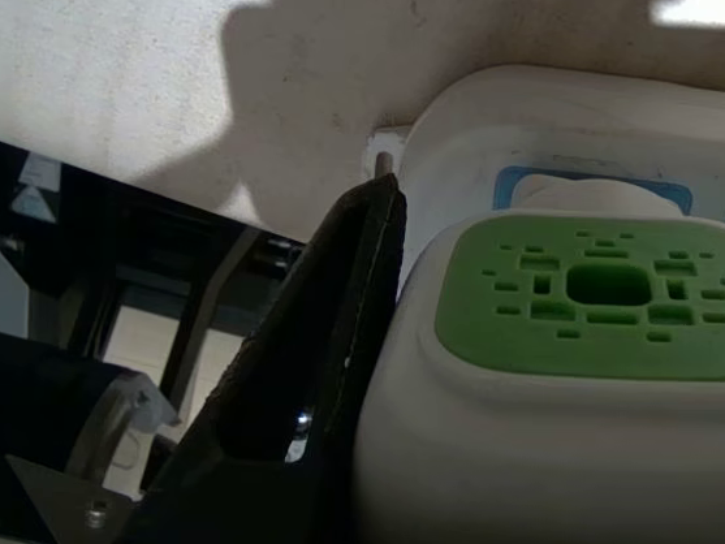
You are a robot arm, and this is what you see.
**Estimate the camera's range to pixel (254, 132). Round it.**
Approximately 19 cm.

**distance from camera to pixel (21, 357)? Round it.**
Close to 47 cm.

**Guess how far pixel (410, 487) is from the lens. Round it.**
The camera is 8 cm from pixel (410, 487).

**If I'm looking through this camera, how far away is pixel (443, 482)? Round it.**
That's 7 cm.

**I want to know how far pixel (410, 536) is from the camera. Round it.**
Roughly 8 cm.

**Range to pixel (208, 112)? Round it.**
The depth is 19 cm.

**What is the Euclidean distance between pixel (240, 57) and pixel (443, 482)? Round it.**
That's roughly 13 cm.

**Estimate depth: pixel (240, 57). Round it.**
Maybe 18 cm.

